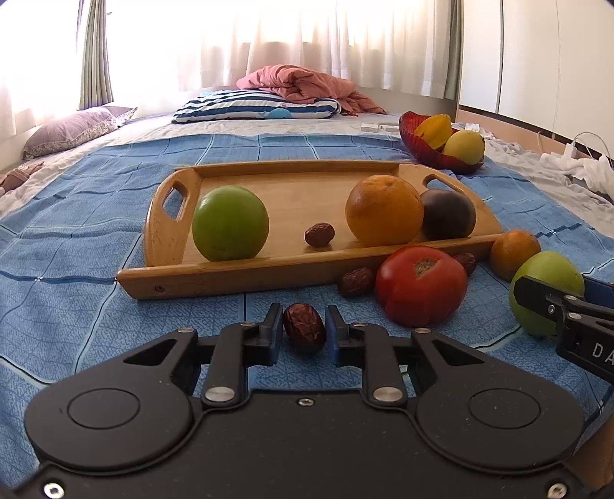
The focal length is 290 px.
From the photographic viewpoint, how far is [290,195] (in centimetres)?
34.0

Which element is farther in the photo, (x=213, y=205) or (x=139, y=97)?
(x=139, y=97)

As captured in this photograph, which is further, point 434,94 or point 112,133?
point 434,94

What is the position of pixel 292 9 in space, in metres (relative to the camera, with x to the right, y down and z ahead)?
(-0.077, -1.349, 1.248)

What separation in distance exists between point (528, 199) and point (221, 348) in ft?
1.840

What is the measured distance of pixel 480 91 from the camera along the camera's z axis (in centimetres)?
125.9

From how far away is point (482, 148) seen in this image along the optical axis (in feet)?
1.614

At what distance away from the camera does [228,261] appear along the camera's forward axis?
0.191 meters

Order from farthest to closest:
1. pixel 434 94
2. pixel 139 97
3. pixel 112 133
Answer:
pixel 434 94 → pixel 139 97 → pixel 112 133

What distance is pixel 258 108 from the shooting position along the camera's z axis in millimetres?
1047

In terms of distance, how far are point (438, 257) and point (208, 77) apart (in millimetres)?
1679

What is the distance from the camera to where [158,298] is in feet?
0.603

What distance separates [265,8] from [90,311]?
174.9 cm

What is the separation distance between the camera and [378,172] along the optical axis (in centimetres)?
44.2

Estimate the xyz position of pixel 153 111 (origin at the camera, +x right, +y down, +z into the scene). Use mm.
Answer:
(-916, -789, 1417)

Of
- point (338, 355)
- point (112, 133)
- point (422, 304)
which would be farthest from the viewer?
point (112, 133)

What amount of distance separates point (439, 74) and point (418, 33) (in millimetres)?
318

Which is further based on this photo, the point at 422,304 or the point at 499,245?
the point at 499,245

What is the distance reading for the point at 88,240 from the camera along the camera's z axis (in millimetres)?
245

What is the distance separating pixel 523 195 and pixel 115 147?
911 mm

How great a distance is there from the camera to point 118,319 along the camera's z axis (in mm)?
161

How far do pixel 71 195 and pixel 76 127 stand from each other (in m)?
0.933

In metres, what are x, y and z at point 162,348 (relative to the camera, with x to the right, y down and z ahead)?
(-0.048, 0.035, 0.082)
